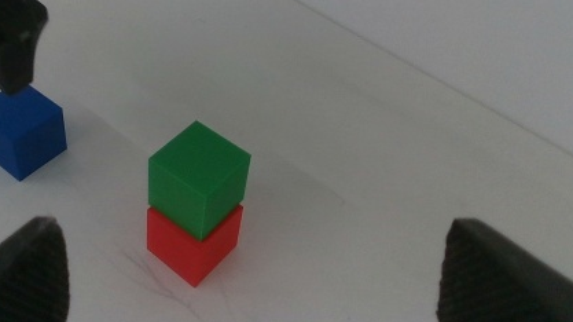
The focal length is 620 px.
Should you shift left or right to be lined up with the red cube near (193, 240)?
Left
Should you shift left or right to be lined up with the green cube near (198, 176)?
Left
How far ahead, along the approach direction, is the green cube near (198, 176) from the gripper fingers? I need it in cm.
26.1 cm
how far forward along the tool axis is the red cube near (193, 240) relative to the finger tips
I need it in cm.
27.4 cm
